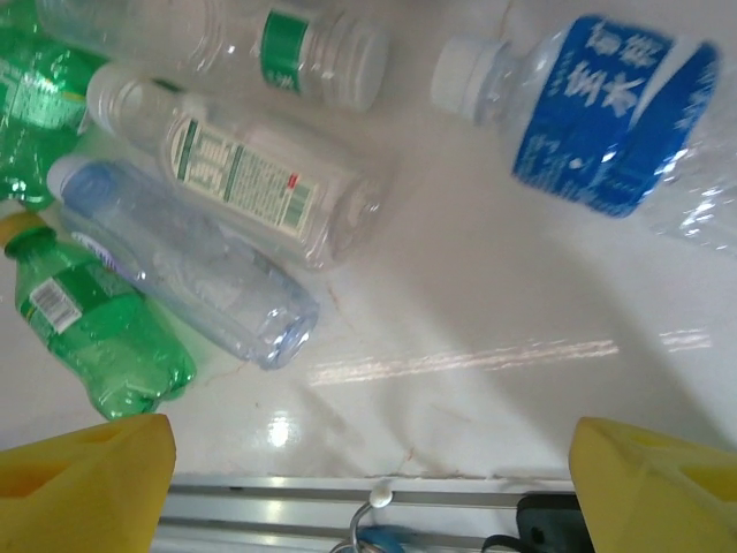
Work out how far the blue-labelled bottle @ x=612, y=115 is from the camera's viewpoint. approximately 5.5 inches
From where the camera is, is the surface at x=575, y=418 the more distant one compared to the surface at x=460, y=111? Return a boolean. true
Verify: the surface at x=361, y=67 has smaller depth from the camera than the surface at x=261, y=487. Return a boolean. true
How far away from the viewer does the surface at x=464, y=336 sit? approximately 9.5 inches
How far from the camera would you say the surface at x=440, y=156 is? approximately 8.8 inches
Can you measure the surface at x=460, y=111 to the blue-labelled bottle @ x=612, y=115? approximately 2.3 inches
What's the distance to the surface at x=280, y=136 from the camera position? approximately 7.5 inches
